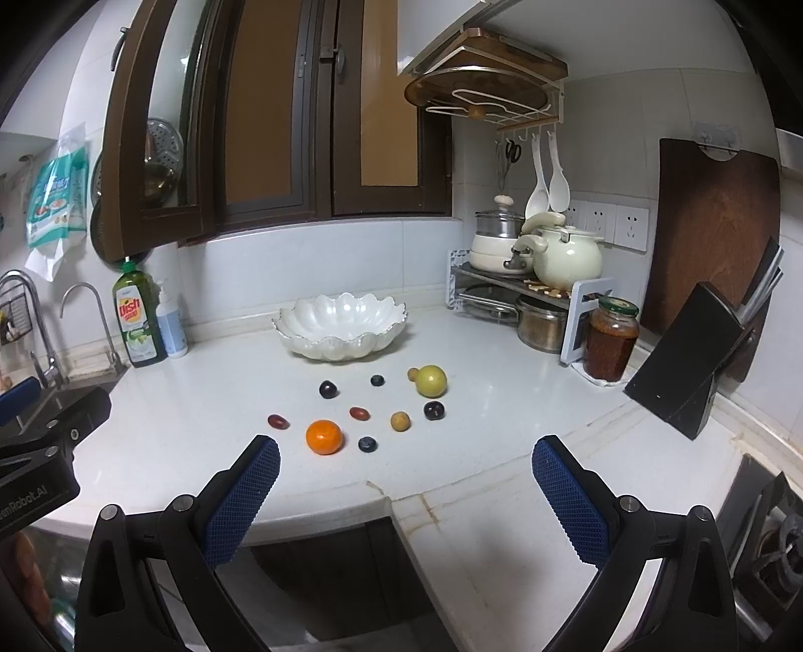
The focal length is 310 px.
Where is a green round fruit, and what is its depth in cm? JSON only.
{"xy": [430, 380], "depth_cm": 45.3}
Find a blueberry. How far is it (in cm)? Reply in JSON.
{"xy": [368, 444], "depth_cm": 36.2}
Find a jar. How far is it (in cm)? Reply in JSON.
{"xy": [610, 339], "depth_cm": 45.8}
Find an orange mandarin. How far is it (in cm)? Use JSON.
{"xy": [324, 437], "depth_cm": 34.9}
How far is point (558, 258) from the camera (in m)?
0.54
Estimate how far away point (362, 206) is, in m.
0.78
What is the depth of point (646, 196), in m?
0.43
